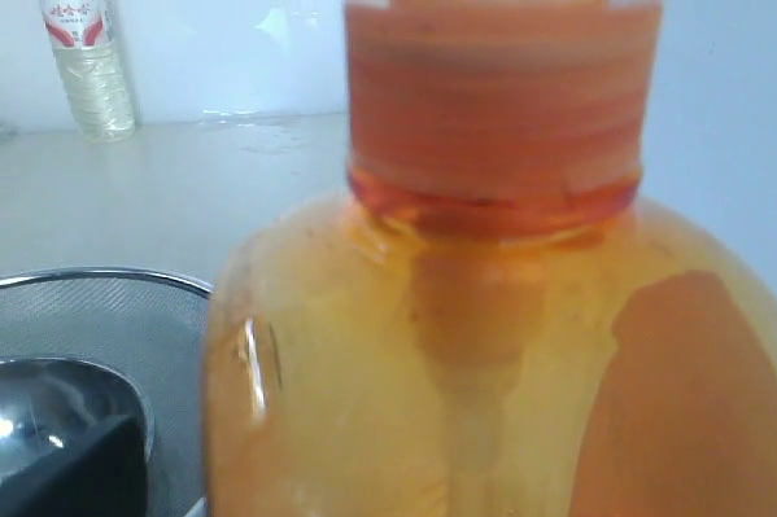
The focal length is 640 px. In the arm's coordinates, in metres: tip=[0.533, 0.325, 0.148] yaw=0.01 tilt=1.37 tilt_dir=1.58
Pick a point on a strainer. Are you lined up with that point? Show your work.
Strainer: at (134, 323)
Spot straight below the gripper: below the picture
Offset right in the picture ≈ -0.131 m
Offset up in the picture ≈ 0.171 m
Picture right, in the arm's axes = (cos(yaw), sin(yaw)) = (cos(0.01), sin(0.01)) = (1.000, 0.010)
Picture up, in the arm's axes = (-sin(yaw), cos(yaw)) = (-0.010, 1.000)
Move = offset right × picture right + offset up × picture up = -0.131 × (1.000, 0.010) + 0.171 × (-0.010, 1.000) = (-0.133, 0.170) m
Goal = tip + move = (0.533, 0.325) + (-0.133, 0.170) = (0.400, 0.495) m
Length of the move = √((-0.133)² + 0.170²) = 0.216 m
Lined up (within 0.02 m)? 0.216 ≥ 0.02, so no
